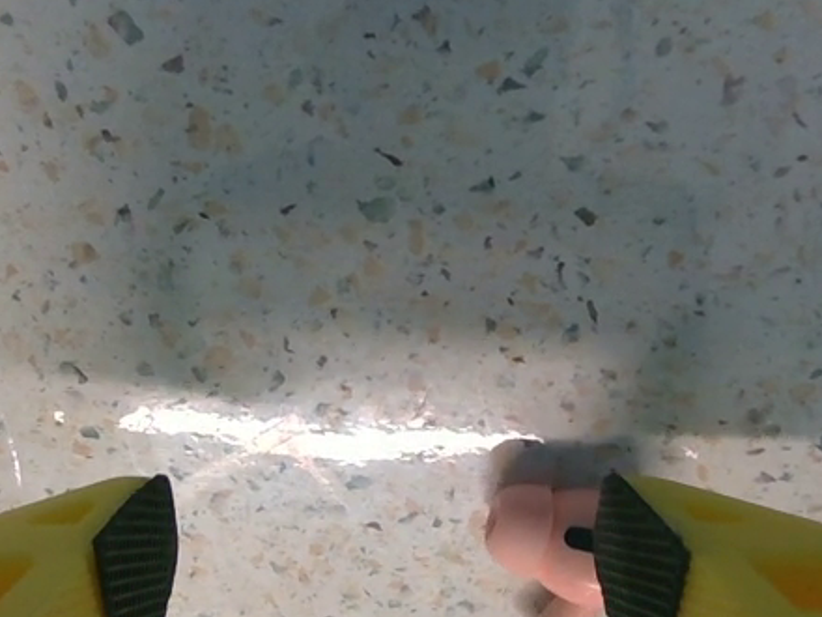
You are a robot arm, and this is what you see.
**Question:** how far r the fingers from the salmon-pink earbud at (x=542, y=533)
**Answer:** about 2.4 centimeters

